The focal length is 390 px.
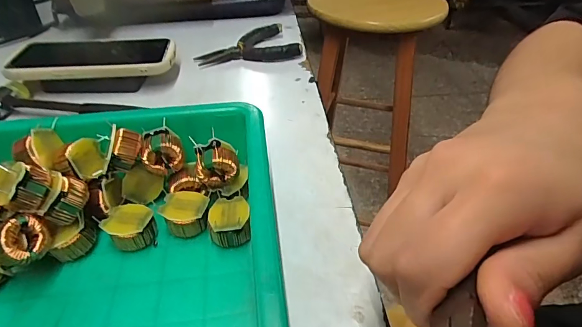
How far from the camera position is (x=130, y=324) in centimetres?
21.0

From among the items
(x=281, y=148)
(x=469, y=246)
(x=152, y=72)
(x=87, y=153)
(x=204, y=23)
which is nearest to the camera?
(x=469, y=246)

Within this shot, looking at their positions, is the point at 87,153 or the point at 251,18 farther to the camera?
the point at 251,18

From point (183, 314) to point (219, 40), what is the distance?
47.2 centimetres

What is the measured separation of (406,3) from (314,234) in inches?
27.63

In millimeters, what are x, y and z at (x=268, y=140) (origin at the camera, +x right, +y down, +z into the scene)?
(-20, -21, 341)

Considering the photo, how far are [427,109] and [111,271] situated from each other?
177.1 centimetres

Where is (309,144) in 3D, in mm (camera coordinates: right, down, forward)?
(16, -17, 336)

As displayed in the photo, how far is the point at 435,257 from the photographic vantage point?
12.1cm

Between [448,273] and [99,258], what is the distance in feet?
0.690

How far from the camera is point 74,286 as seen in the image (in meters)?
0.229

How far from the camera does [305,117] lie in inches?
14.73

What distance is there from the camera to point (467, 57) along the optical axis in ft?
8.044

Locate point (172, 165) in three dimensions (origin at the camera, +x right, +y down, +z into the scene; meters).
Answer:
(-0.080, 0.001, 0.261)

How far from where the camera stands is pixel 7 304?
0.724 feet

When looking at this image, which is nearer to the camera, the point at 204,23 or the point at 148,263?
the point at 148,263

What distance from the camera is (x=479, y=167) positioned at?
131mm

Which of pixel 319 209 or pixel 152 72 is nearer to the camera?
pixel 319 209

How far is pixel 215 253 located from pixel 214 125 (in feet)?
0.290

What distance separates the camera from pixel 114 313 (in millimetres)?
215

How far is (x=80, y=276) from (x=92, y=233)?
0.089ft

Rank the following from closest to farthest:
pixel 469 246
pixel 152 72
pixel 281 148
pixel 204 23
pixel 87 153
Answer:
1. pixel 469 246
2. pixel 87 153
3. pixel 281 148
4. pixel 152 72
5. pixel 204 23

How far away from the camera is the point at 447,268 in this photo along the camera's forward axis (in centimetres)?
12.0
